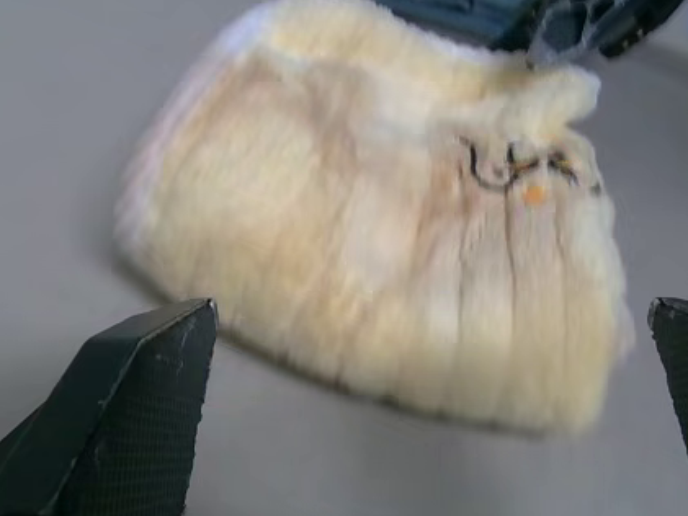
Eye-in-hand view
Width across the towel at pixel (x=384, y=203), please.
I'd put it at 5.0 inches.
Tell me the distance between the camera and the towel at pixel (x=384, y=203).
6.5 inches, roughly.
